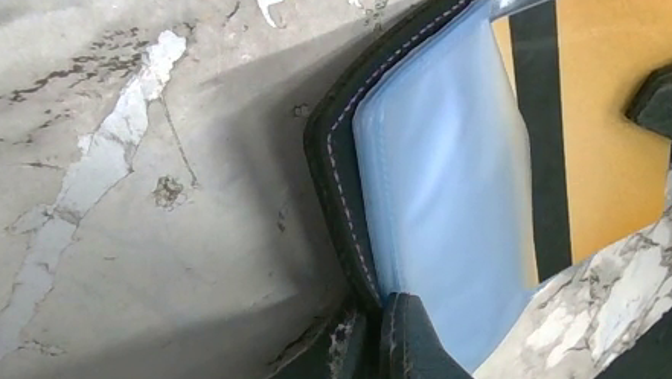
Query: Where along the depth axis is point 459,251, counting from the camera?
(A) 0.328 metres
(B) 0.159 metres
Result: (B)
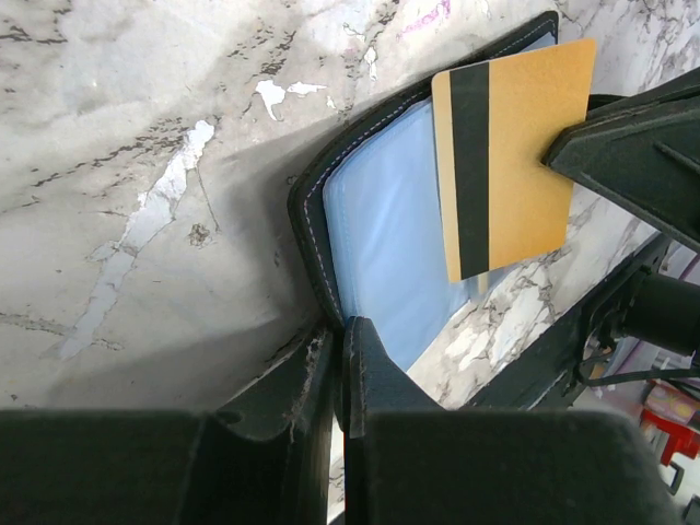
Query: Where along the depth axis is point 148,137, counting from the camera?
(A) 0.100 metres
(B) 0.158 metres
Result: (A)
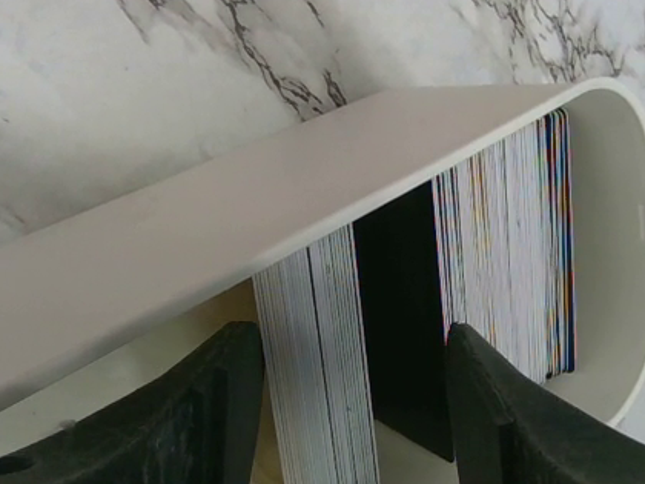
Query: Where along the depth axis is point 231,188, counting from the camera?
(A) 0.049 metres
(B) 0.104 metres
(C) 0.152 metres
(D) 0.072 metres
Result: (C)
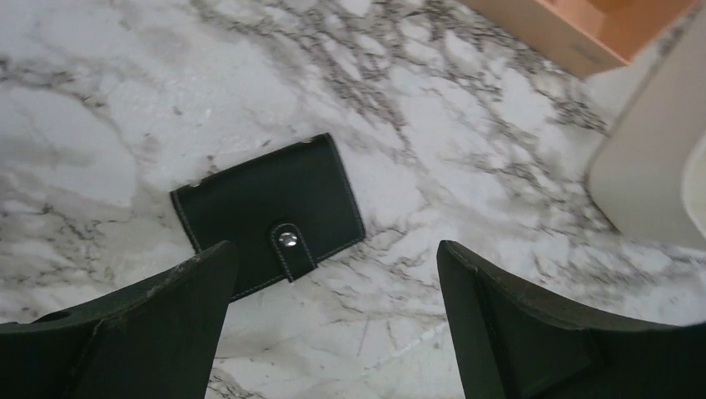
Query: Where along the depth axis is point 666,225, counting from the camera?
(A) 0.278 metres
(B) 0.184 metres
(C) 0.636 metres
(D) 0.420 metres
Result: (A)
